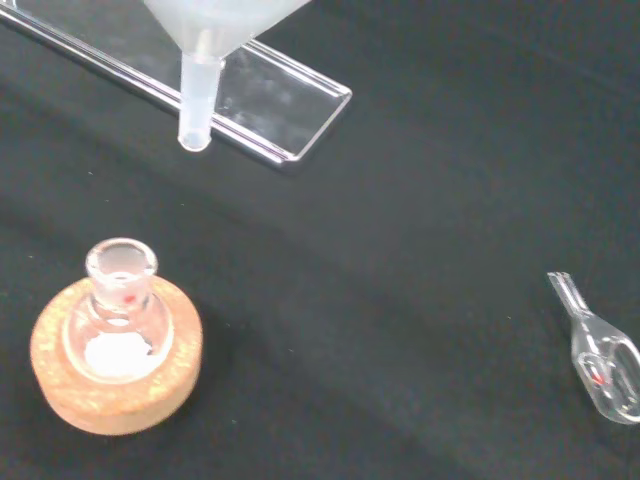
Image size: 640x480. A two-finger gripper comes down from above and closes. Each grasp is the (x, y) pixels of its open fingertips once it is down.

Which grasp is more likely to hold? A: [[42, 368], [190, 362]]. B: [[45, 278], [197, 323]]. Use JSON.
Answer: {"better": "B", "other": "misses"}

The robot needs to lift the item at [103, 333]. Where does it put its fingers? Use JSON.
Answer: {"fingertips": [[53, 285], [191, 284]]}

